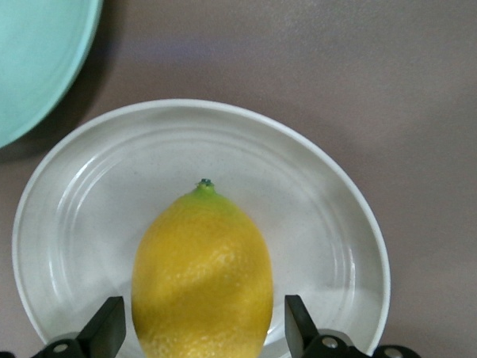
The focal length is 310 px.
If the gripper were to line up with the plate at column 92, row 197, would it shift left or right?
left

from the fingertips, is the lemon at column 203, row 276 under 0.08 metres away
yep

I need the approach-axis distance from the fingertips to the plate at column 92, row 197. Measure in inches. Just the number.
0.9

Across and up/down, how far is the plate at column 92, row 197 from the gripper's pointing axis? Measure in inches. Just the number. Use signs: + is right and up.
-2.6, 2.1

